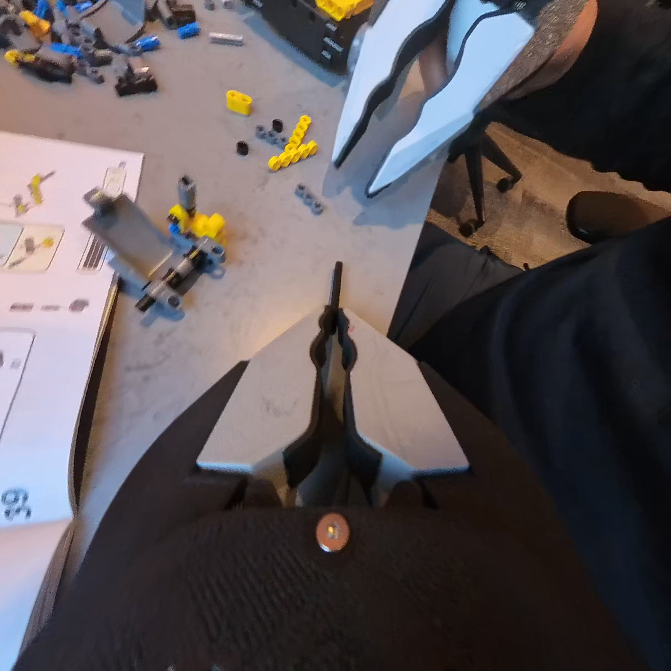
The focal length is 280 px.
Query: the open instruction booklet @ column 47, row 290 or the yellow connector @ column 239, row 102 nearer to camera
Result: The open instruction booklet
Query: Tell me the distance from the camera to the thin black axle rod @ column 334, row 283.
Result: About 16.4 cm
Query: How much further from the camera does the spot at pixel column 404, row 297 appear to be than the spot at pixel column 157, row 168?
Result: About 14.0 cm
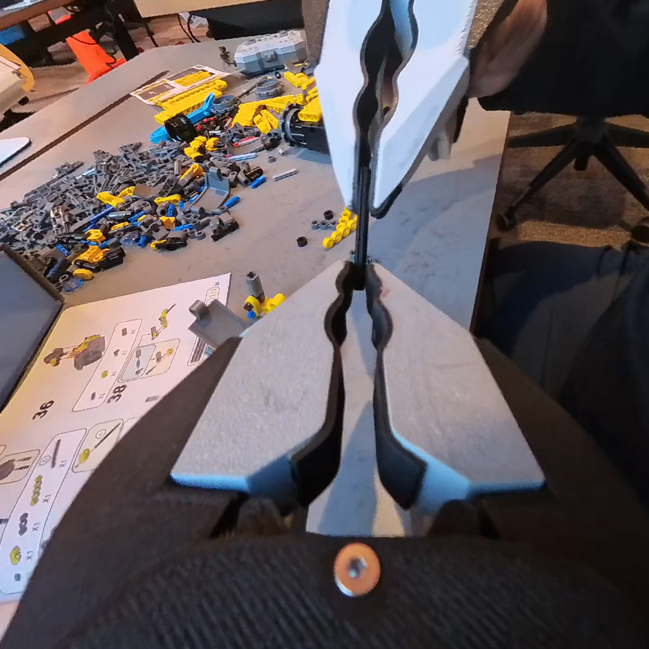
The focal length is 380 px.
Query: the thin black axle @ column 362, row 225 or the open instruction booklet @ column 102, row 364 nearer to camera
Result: The thin black axle
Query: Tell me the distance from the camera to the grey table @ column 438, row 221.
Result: About 26.9 cm
